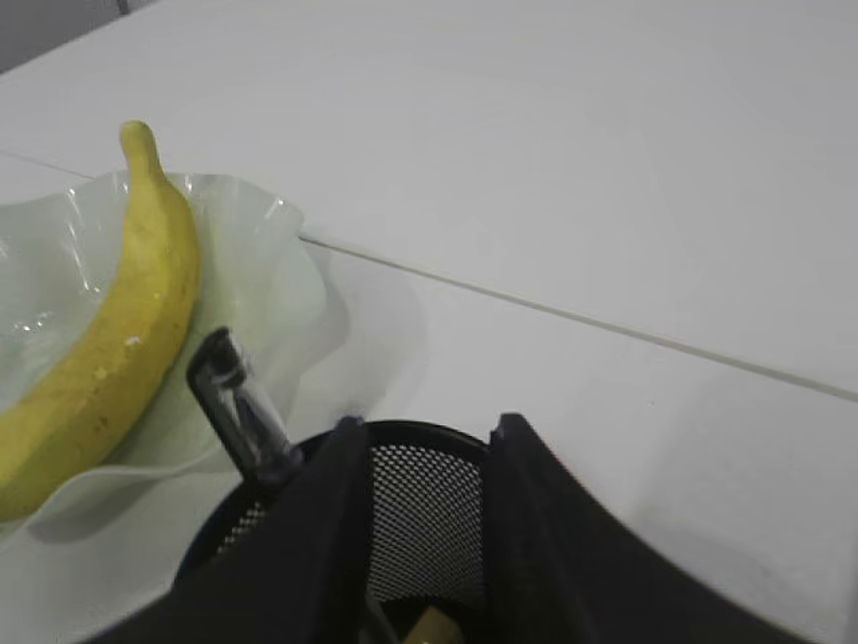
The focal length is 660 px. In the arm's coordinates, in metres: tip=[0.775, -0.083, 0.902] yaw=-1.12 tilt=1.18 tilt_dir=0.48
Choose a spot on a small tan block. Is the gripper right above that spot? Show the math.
Small tan block: at (437, 623)
Spot straight below the gripper: (454, 633)
Error right in the image ≈ -0.005 m
Error up in the image ≈ 0.004 m
Image right, in the arm's axes = (cos(yaw), sin(yaw)) = (cos(-1.12), sin(-1.12)) = (0.436, -0.900)
Image up, in the arm's axes = (-sin(yaw), cos(yaw)) = (0.900, 0.436)
Move = error right × image right + error up × image up = -0.005 × (0.436, -0.900) + 0.004 × (0.900, 0.436) = (0.001, 0.006) m
Target = tip + move = (0.775, -0.083) + (0.001, 0.006) = (0.776, -0.077) m
Distance to move = √(0.001² + 0.006²) = 0.006 m
Lined up (within 0.02 m)? 0.006 < 0.02, so yes
